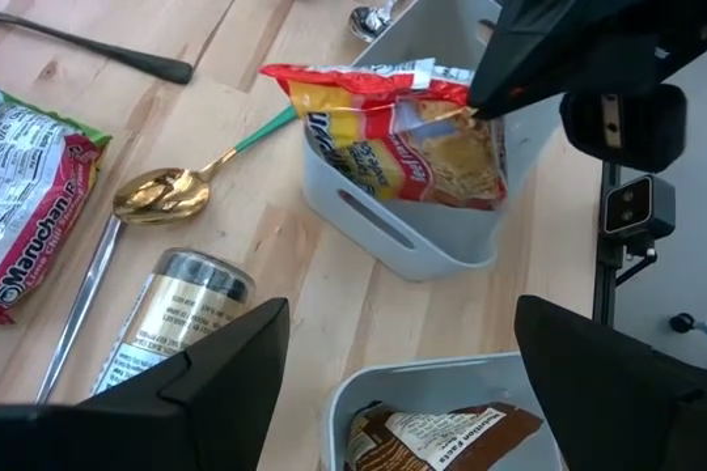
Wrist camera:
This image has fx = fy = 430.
The brown packet at pixel (458,440) is the target; the vertical direction the ramen packet at pixel (397,132) needs to travel in the image is down.
Keeping the gripper fixed, to line up with it the brown packet at pixel (458,440) would have to be pushed in this view to the left.
